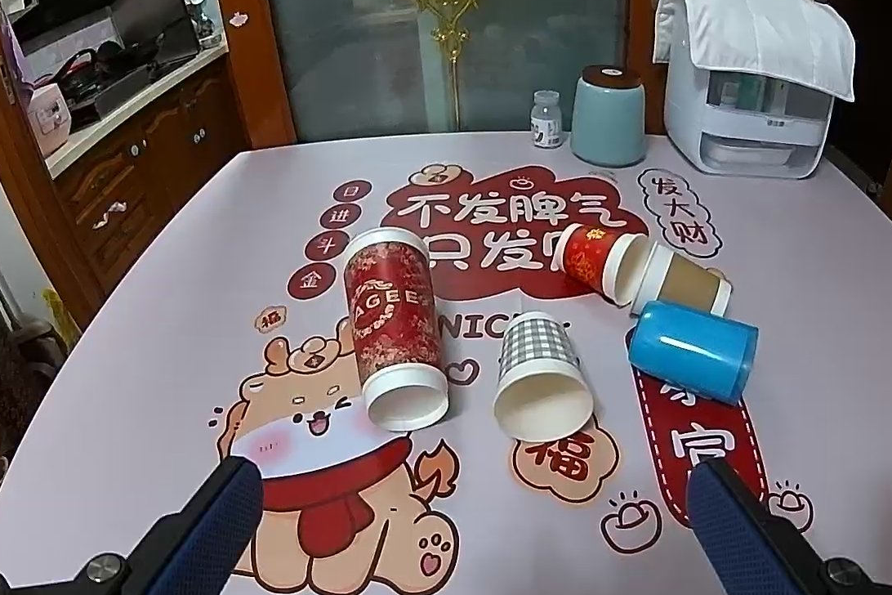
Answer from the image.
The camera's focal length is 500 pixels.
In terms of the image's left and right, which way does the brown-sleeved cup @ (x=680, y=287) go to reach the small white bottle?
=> left
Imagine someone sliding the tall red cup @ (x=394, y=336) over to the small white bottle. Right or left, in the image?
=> right
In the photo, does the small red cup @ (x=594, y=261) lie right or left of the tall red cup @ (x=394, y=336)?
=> right
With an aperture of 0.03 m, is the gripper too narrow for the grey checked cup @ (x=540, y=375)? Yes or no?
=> Yes
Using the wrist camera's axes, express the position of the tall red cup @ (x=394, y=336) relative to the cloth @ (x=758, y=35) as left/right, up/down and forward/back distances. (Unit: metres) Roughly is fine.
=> 0.44 to the left, 0.39 down, 0.14 back
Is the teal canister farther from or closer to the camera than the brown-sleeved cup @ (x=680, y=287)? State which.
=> farther
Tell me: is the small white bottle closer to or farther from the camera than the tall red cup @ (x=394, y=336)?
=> farther
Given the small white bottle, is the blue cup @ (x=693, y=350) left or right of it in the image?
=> right
